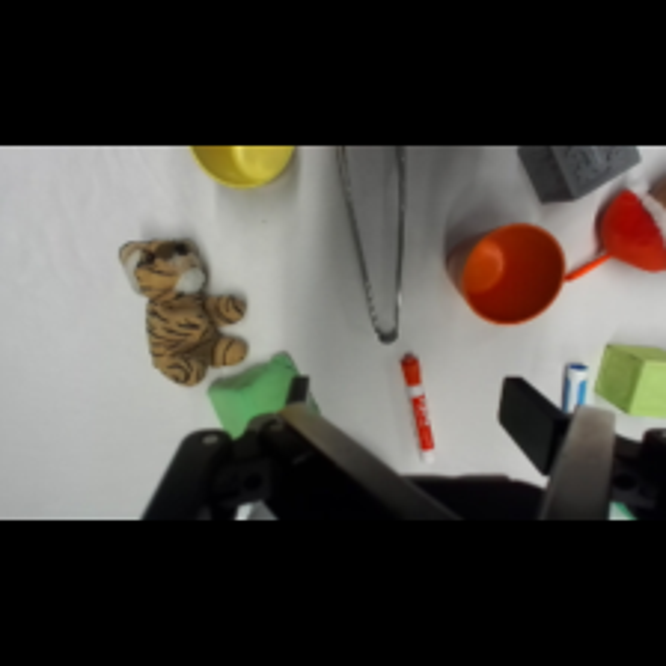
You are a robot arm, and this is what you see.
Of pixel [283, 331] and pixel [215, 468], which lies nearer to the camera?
pixel [215, 468]
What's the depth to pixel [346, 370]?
393 mm
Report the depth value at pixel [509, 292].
332 mm
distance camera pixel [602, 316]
372 mm
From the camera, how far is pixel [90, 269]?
362 mm
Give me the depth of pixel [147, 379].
397 mm
